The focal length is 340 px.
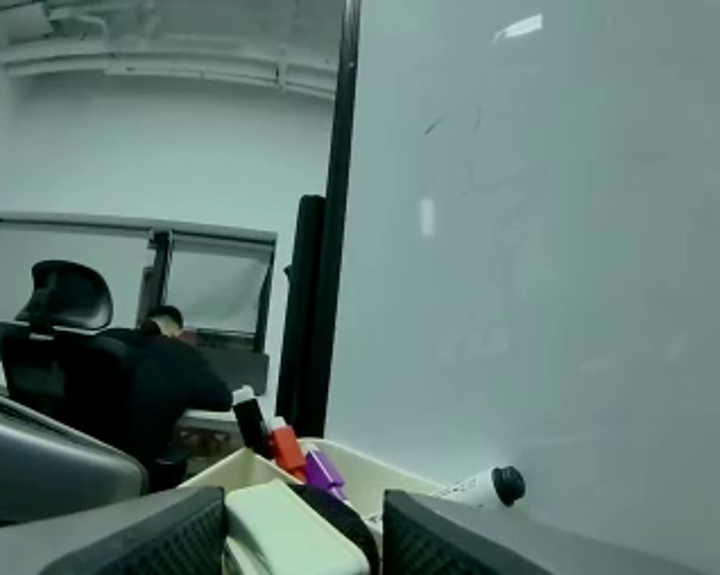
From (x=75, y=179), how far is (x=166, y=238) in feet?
2.568

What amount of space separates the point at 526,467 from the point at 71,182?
2.722 meters

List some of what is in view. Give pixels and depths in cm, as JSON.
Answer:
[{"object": "pale eraser", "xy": [293, 573], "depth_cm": 6.0}]

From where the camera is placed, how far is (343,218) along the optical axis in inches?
8.84

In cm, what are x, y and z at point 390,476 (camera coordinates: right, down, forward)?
(1.7, 9.0, 15.0)

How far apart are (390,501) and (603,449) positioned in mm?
78

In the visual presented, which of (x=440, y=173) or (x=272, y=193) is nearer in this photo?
(x=440, y=173)

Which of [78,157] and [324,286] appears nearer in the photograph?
[324,286]

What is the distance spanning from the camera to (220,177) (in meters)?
2.073

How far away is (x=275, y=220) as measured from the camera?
84.45 inches

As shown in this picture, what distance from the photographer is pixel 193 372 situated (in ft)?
3.847

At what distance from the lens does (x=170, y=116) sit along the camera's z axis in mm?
2007

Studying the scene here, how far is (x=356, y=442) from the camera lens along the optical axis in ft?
0.576

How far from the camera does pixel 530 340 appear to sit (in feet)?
0.419

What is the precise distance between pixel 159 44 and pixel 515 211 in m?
2.588

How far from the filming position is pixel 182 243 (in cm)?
209.9

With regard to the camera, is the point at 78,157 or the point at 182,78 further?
the point at 182,78

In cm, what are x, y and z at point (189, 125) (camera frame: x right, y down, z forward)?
(-110.9, -112.9, 203.8)
